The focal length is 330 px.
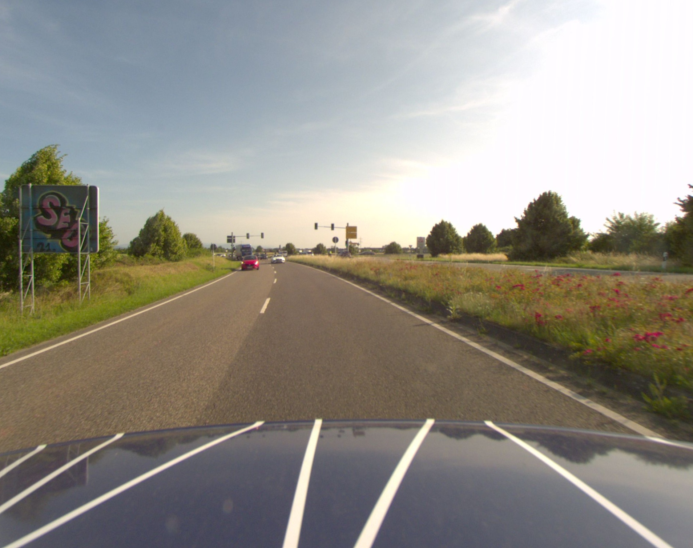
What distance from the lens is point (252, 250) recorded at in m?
77.6

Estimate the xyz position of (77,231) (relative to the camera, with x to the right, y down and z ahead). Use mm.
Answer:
(-8788, -1383, 10001)

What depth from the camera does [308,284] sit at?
1693 centimetres

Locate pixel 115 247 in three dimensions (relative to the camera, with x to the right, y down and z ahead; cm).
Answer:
(-1105, -126, 1485)

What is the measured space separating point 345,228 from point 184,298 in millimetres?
58734

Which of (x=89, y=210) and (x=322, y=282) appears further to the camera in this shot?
(x=322, y=282)

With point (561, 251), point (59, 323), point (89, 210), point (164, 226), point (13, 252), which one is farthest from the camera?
point (561, 251)

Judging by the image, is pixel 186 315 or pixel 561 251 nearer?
pixel 186 315

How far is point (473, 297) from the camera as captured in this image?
8446mm

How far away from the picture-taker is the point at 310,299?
11.7m

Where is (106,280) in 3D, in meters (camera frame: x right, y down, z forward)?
(-10.37, 0.29, 13.44)

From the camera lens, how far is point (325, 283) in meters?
17.5

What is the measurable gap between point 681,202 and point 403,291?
24736mm

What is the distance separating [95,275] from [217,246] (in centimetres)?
1512

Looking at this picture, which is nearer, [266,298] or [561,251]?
[266,298]

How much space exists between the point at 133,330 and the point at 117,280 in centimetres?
789

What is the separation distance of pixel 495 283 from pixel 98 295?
508 inches

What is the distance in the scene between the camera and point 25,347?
5862 millimetres

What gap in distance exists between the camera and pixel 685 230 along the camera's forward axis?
880 inches

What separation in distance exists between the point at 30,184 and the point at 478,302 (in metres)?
17.4

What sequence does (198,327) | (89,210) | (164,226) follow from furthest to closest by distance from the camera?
1. (164,226)
2. (89,210)
3. (198,327)

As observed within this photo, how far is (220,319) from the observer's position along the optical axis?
340 inches

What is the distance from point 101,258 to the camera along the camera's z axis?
14.4 m
